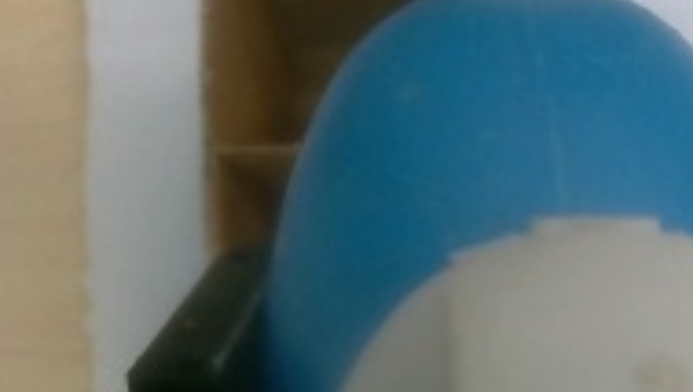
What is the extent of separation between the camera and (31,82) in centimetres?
51.8

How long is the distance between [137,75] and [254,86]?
15.0 cm

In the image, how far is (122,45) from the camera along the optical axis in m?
0.500

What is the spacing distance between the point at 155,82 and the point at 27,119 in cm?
8.7

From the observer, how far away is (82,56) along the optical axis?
0.511 m

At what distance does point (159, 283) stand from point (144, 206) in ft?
0.151

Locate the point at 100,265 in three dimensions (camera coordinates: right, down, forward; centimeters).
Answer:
(-14.1, 4.2, 48.2)

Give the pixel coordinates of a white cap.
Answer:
(526, 375)

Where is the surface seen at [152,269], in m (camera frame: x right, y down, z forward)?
(-0.110, 0.043, 0.473)

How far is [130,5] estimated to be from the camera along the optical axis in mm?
503

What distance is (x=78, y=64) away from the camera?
1.678ft

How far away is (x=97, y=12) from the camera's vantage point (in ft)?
1.662

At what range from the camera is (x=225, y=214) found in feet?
0.980

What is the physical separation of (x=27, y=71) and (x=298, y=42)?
0.180 metres

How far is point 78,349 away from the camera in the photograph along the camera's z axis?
48.3 cm

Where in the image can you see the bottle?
(526, 192)
